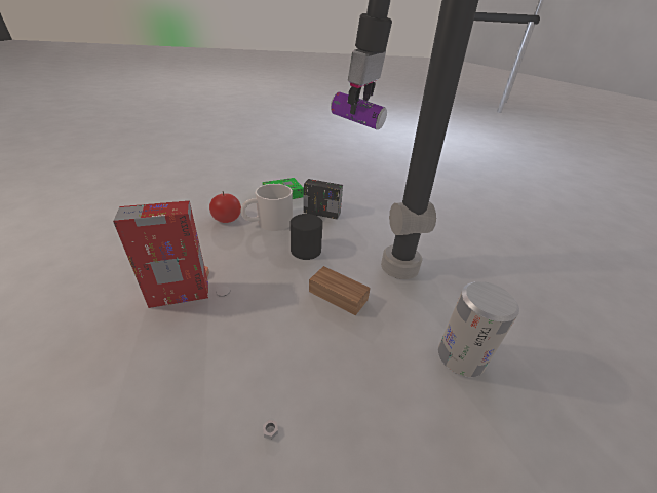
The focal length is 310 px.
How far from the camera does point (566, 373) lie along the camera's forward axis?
0.441 m

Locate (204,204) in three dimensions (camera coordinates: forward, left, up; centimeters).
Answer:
(76.5, 30.3, 10.2)

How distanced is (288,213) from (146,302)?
1.060ft

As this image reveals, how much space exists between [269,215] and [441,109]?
0.389m

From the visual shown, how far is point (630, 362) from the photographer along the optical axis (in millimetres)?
463

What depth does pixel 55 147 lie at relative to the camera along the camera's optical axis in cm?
100.9

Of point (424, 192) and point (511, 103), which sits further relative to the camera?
point (511, 103)

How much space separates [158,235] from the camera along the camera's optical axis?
0.427 metres

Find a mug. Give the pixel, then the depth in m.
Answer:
[271, 210], 0.659 m

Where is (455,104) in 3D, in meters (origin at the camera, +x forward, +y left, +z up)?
(1.956, -0.795, 0.891)

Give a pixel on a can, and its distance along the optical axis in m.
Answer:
[361,113], 0.737 m

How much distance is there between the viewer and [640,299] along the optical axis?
0.576m

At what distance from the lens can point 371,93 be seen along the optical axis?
0.772 meters

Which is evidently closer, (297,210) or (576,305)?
(576,305)

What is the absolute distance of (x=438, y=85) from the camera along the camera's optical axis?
41.2 centimetres

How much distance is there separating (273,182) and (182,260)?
41.9 centimetres

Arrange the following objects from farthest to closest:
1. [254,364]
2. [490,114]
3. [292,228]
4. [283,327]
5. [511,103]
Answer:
[511,103] → [490,114] → [292,228] → [283,327] → [254,364]

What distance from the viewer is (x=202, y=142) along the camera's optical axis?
3.701 feet

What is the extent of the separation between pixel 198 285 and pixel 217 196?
25.0 cm

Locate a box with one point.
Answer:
[163,252]
